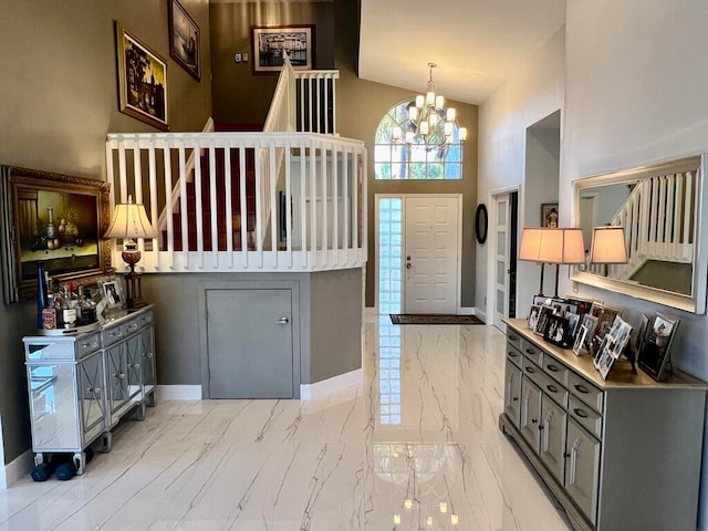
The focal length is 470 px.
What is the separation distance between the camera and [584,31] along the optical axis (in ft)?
11.0

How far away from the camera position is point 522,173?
227 inches

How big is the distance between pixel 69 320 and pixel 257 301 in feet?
5.15

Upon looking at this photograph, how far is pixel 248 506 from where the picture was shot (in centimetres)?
268

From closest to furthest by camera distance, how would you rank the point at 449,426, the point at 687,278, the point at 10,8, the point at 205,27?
the point at 687,278 < the point at 10,8 < the point at 449,426 < the point at 205,27

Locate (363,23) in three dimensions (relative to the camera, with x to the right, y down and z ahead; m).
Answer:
(0.11, -2.82, 5.53)

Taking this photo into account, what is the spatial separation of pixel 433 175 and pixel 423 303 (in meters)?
2.19

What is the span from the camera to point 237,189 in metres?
4.84

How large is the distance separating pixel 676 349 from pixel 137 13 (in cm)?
523

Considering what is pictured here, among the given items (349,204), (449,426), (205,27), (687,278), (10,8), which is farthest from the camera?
(205,27)

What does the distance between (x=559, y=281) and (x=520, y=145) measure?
2.60m

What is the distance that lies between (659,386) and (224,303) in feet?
10.9

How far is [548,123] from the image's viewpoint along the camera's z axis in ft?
17.3

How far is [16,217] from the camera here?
2850 mm

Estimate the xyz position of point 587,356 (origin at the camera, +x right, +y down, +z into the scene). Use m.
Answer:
(1.30, 0.51, 2.62)

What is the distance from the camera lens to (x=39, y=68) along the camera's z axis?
10.2 ft

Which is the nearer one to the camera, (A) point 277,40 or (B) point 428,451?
(B) point 428,451

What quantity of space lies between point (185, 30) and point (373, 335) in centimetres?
470

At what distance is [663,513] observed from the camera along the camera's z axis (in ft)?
7.29

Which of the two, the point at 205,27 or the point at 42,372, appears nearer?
the point at 42,372

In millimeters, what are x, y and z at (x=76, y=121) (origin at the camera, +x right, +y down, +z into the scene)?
(-2080, -1084, 3555)

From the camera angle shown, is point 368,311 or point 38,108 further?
point 368,311

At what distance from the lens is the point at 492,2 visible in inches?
170
